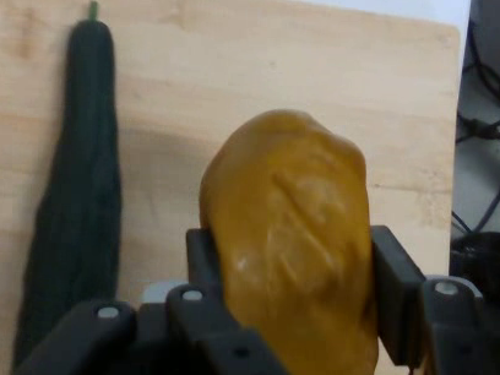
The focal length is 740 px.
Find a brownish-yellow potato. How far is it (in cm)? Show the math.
Pixel: (282, 195)
Endpoints: (218, 253), (370, 242)
Apparent size = √((370 - 218)² + (253 - 242)²) = 152 px
True size ≈ 3.8 cm
Distance from the camera = focal length · true size / apparent size = 740 · 3.8 / 152 = 18.5 cm
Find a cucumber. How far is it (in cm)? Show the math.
Pixel: (75, 245)
Endpoints: (47, 184), (120, 194)
Apparent size = √((120 - 47)² + (194 - 184)²) = 74 px
True size ≈ 2.9 cm
Distance from the camera = focal length · true size / apparent size = 740 · 2.9 / 74 = 29.0 cm
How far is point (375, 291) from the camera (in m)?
0.183
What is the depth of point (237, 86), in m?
0.317
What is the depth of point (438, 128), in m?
0.322
